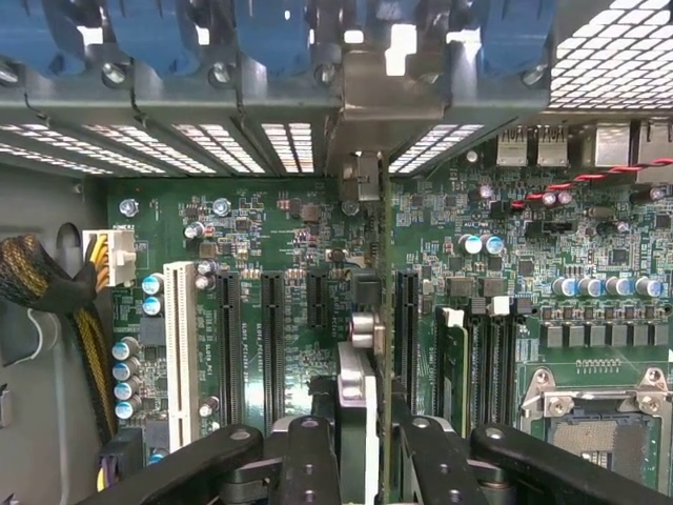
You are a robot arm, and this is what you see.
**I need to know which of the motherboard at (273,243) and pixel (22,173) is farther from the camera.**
the motherboard at (273,243)

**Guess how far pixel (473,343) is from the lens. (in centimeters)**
approx. 19.1cm

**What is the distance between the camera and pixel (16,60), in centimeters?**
approx. 7.6cm

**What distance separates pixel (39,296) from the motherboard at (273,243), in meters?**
approx. 0.091m

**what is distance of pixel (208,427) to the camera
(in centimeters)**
approx. 19.0cm

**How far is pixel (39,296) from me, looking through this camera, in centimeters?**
approx. 12.2cm

